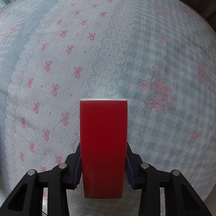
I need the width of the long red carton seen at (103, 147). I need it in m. I'd say 0.039 m.
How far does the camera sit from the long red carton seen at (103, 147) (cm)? Maybe 8.7 cm.
